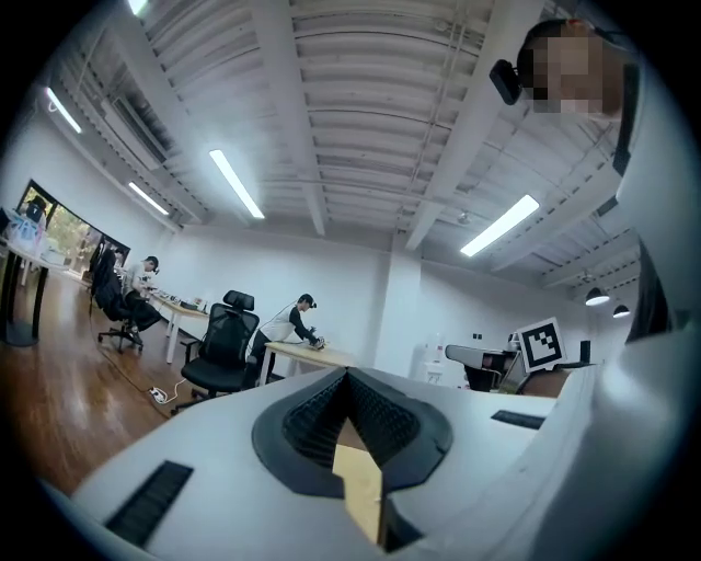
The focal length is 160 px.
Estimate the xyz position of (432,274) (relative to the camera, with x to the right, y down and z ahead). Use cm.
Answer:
(142.7, -7.8, 264.9)

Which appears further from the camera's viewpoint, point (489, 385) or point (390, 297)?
point (390, 297)

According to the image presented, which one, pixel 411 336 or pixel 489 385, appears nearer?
pixel 489 385

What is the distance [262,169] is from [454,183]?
94.55 inches

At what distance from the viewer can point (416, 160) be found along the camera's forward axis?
147.2cm

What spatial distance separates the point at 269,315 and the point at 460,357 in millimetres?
2809

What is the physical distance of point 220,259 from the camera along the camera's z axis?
287.8 cm

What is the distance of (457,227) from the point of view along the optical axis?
2226 millimetres

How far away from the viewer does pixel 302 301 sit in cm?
207.7

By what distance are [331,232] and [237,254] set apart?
6.243 ft

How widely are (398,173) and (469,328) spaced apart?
265.9cm

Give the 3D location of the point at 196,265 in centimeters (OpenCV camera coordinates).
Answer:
(-327.7, -29.0, 285.1)

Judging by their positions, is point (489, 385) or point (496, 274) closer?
point (489, 385)

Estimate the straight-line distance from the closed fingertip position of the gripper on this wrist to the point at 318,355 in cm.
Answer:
175.3

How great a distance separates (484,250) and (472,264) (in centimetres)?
34.4

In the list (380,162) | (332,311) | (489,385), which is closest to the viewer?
(489,385)

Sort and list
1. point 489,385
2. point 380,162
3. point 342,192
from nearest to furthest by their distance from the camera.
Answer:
point 489,385 < point 380,162 < point 342,192

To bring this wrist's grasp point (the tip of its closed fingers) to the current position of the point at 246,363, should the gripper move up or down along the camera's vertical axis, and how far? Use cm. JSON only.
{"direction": "down", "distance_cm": 61.2}

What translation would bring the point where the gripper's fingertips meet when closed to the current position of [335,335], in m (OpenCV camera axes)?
(-0.200, 0.822, 2.362)

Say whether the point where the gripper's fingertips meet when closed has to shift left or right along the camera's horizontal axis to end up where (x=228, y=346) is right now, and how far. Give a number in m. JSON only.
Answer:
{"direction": "left", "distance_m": 1.111}

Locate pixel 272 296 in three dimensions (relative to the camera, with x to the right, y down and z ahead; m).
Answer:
(-1.283, 0.293, 2.653)

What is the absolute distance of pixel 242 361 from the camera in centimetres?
130.9

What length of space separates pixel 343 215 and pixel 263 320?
220.3 cm

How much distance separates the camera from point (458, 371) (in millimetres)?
2168

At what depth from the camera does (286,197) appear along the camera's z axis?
8.094 feet

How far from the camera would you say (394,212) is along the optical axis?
7.576 feet

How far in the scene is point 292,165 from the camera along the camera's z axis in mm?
1843
